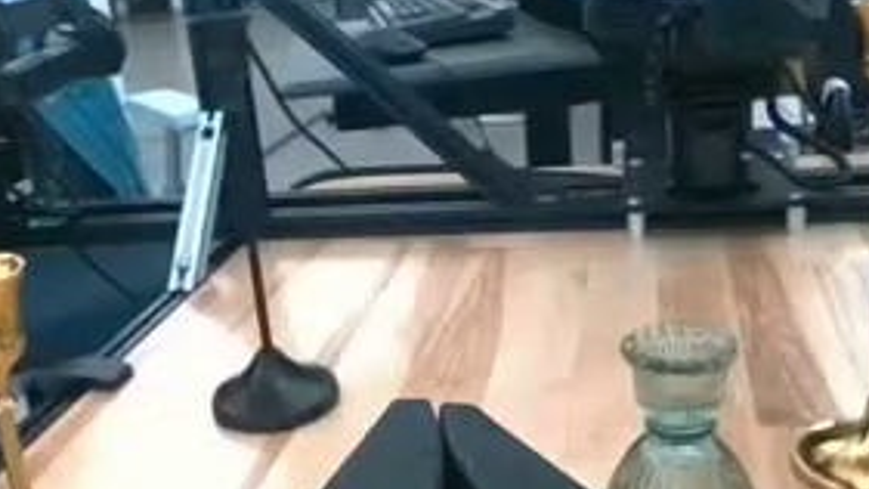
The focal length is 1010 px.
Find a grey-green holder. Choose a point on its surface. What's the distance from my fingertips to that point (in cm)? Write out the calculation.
Where the fingertips would meet: at (441, 445), depth ~ 10.9 cm
Grey-green holder: at (688, 468), depth ~ 35.6 cm
Forward = object depth - fingertip depth = 35.6 - 10.9 = 24.7 cm
Right of the fingertips ~ 11.1 cm
Down from the fingertips ~ 5.0 cm
Distance = sqrt(forward**2 + right**2 + down**2) = sqrt(24.7**2 + 11.1**2 + 5.0**2) = 27.5 cm
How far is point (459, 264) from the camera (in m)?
0.723
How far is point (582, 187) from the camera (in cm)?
78.6
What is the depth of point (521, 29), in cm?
127.5
